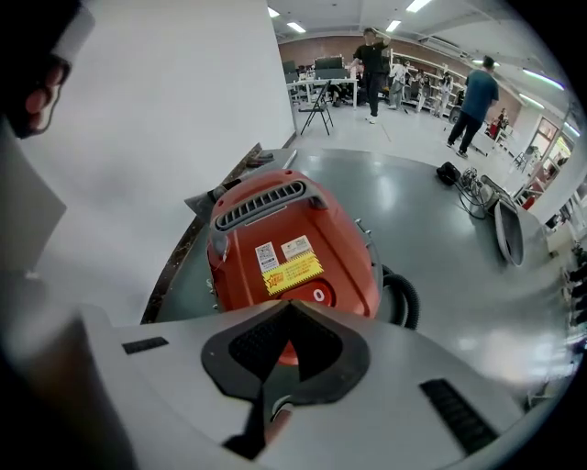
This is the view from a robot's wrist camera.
From the look of it, the spot at pixel x=402, y=258 is 52.3 centimetres from the camera.
Going straight from the spot at pixel x=250, y=228 to the round red power switch at x=319, y=296 covers 11.8 centimetres.
The estimated depth of the round red power switch at x=319, y=296 from the camera is 13.6 centimetres.
The camera depth at the spot at pixel x=268, y=250 is 16.1 centimetres.
For the spot at pixel x=250, y=228 versus the spot at pixel x=406, y=153, closer to the camera is the spot at pixel x=250, y=228.
In this image, the depth of the spot at pixel x=322, y=158 is roughly 99.3 centimetres.
The camera depth at the spot at pixel x=319, y=259 is 15.3 centimetres.
The camera is separated from the spot at pixel x=328, y=232 by 16.5 centimetres.
